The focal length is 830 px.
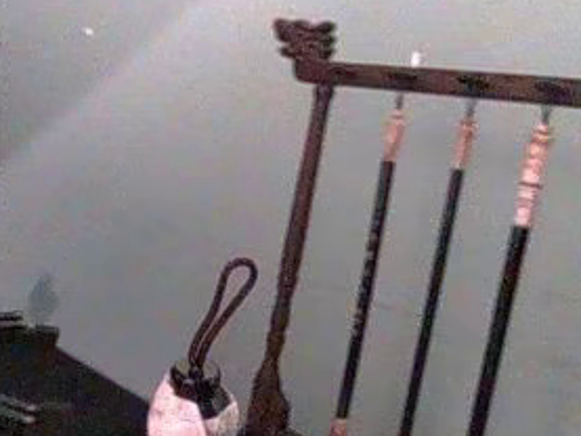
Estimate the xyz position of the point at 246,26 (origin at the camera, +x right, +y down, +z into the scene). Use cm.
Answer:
(-4.1, -17.1, 74.8)

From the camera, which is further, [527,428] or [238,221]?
[238,221]

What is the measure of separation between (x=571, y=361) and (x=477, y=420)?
13.7 centimetres

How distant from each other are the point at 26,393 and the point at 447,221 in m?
0.522

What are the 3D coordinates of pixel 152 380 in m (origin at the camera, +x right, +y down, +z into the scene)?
(-0.144, 0.169, 0.844)

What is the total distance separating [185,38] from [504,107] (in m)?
0.341

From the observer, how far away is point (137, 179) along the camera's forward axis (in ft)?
2.820

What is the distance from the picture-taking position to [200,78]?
79.1 cm

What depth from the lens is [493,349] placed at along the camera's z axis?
0.439 meters

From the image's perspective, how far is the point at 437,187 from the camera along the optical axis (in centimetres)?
62.0

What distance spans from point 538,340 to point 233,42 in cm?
37.0

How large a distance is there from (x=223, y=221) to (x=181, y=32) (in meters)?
0.193

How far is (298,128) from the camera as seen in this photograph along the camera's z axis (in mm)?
707

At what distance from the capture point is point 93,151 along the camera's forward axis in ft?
2.999

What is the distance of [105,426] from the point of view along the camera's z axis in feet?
2.491

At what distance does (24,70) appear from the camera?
1016mm

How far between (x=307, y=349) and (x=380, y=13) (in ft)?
0.900

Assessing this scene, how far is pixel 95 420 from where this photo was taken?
0.772m

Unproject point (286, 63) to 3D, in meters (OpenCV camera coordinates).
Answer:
(-0.006, -0.130, 0.715)
